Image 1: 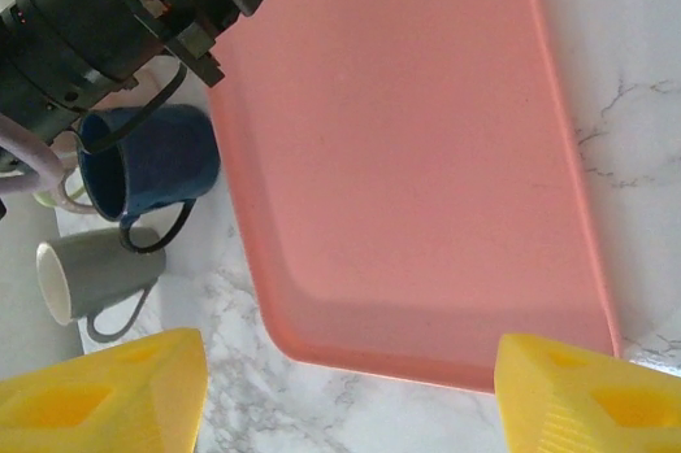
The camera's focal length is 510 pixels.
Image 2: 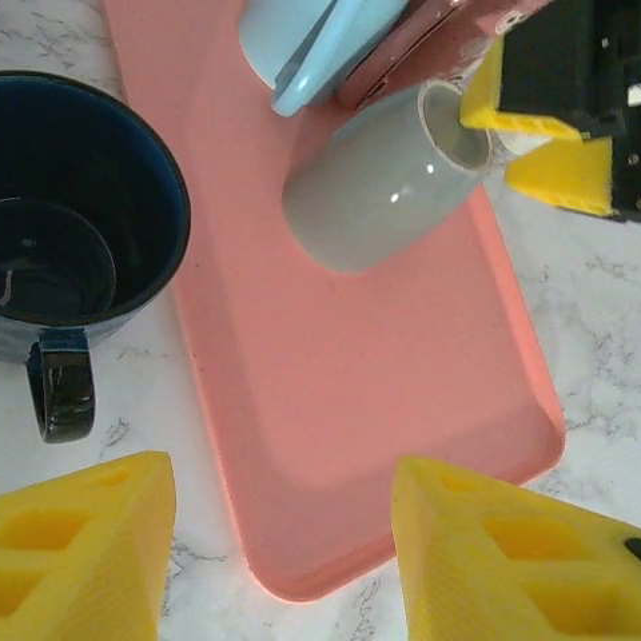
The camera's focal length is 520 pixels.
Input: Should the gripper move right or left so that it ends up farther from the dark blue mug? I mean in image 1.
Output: right
